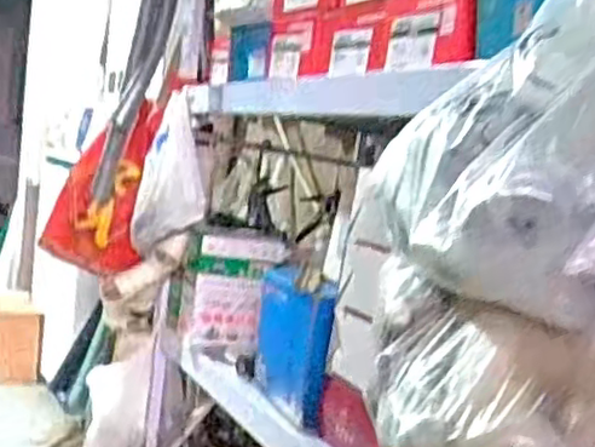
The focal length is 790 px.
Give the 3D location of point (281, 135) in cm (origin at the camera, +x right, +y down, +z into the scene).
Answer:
(-4.3, -25.2, 237.8)

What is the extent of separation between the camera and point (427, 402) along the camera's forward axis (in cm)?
53.1

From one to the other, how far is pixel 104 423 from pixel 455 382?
4.409 feet

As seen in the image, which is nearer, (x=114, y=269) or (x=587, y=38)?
(x=587, y=38)

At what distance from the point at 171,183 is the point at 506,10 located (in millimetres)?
956

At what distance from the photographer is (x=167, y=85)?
1.69 meters

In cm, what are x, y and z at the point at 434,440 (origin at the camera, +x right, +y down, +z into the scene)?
(9.1, 14.4, 50.7)

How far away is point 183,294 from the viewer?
158.2 cm

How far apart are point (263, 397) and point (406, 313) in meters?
0.65

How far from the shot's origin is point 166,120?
1614 millimetres

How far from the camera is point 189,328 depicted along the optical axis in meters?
1.56

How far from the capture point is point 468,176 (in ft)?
1.69

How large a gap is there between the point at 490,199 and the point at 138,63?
3.953 ft

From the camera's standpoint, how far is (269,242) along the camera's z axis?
1567 mm

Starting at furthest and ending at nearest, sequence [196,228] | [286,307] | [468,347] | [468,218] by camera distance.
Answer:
[196,228]
[286,307]
[468,347]
[468,218]

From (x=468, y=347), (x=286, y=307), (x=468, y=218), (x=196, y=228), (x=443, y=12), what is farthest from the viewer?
(x=196, y=228)

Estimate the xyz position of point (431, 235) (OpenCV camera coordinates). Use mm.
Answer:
(92, 9, 542)

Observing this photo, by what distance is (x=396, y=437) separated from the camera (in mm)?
534

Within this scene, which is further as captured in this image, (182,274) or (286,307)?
(182,274)

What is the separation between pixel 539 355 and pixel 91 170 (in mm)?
1293

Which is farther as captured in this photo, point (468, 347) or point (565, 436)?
point (468, 347)

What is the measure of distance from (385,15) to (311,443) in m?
0.57

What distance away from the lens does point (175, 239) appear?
1.57 meters
